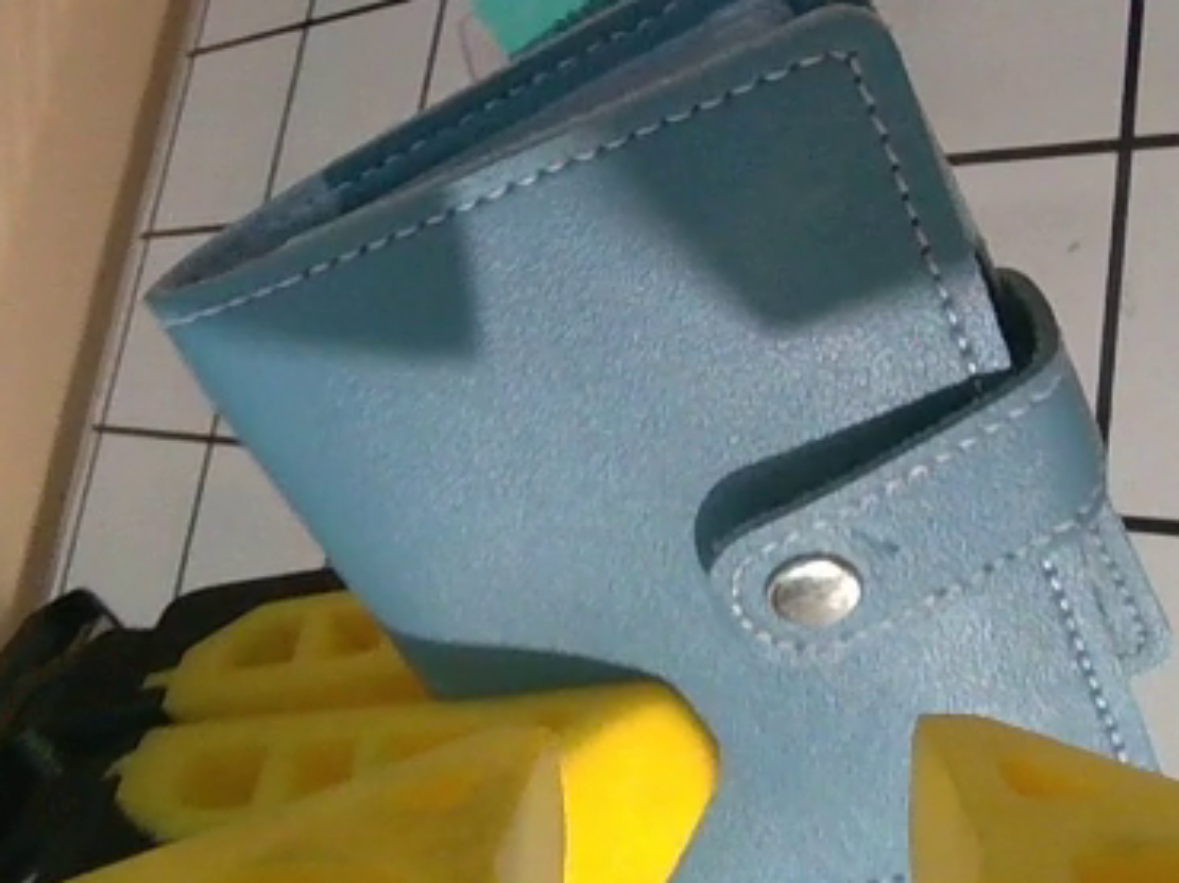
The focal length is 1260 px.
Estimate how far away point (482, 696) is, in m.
0.140
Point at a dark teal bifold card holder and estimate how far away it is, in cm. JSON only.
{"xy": [635, 368], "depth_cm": 11.9}
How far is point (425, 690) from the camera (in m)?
0.145
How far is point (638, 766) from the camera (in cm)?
13.6
